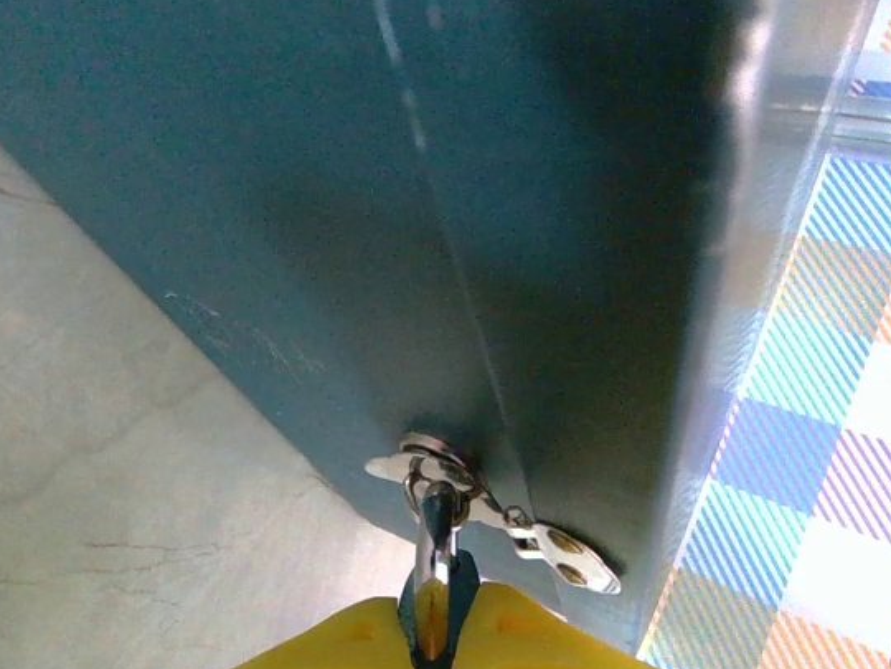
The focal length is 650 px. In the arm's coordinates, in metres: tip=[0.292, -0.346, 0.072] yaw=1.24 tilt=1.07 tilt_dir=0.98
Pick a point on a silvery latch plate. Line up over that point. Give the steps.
Silvery latch plate: at (568, 557)
Going straight down, the gripper lands at: (176, 504)
Gap right in the image ≈ 0.022 m
Gap up in the image ≈ 0.000 m
Image right, in the arm's axes = (cos(yaw), sin(yaw)) = (cos(1.24), sin(1.24)) = (0.325, 0.946)
Image up, in the arm's axes = (-sin(yaw), cos(yaw)) = (-0.946, 0.325)
Move = gap right * image right + gap up * image up = 0.022 * (0.325, 0.946) + 0.000 * (-0.946, 0.325) = (0.007, 0.021) m
Target = tip + move = (0.292, -0.346) + (0.007, 0.021) = (0.299, -0.325) m
Length of the move = sqrt(0.007^2 + 0.021^2) = 0.022 m
Lined up before moving (within 0.02 m)? 0.022 >= 0.02, so no
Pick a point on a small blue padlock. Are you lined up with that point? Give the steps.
Small blue padlock: at (439, 522)
Going straight down, the gripper lands at: (176, 504)
Gap right in the image ≈ 0.008 m
Gap up in the image ≈ 0.016 m (as if seen from straight overhead; perspective puts the point's pixel below the landing spot)
Image right, in the arm's axes = (cos(yaw), sin(yaw)) = (cos(1.24), sin(1.24)) = (0.325, 0.946)
Image up, in the arm's axes = (-sin(yaw), cos(yaw)) = (-0.946, 0.325)
Move = gap right * image right + gap up * image up = 0.008 * (0.325, 0.946) + 0.016 * (-0.946, 0.325) = (-0.013, 0.013) m
Target = tip + move = (0.292, -0.346) + (-0.013, 0.013) = (0.279, -0.333) m
Length of the move = sqrt((-0.013)^2 + 0.013^2) = 0.018 m
Lined up (within 0.02 m)? 0.018 < 0.02, so yes
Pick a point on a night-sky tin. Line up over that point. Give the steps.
Night-sky tin: at (405, 189)
Going straight down, the gripper lands at: (176, 504)
Gap right in the image ≈ -0.003 m
Gap up in the image ≈ 0.067 m
Image right, in the arm's axes = (cos(yaw), sin(yaw)) = (cos(1.24), sin(1.24)) = (0.325, 0.946)
Image up, in the arm's axes = (-sin(yaw), cos(yaw)) = (-0.946, 0.325)
Move = gap right * image right + gap up * image up = -0.003 * (0.325, 0.946) + 0.067 * (-0.946, 0.325) = (-0.064, 0.019) m
Target = tip + move = (0.292, -0.346) + (-0.064, 0.019) = (0.228, -0.327) m
Length of the move = sqrt((-0.064)^2 + 0.019^2) = 0.067 m
Lined up before moving (within 0.02 m)? 0.067 >= 0.02, so no
